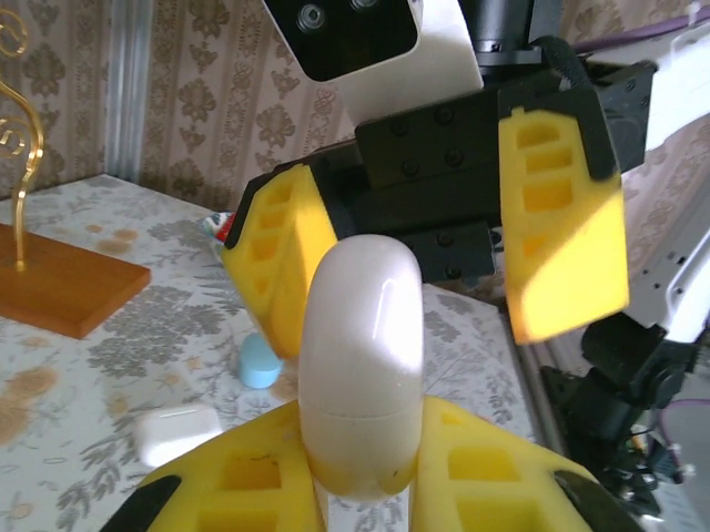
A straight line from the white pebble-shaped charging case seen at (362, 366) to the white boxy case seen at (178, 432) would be 294 mm long.
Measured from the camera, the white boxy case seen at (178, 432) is 305 mm away.
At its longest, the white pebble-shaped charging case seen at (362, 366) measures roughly 42 mm.
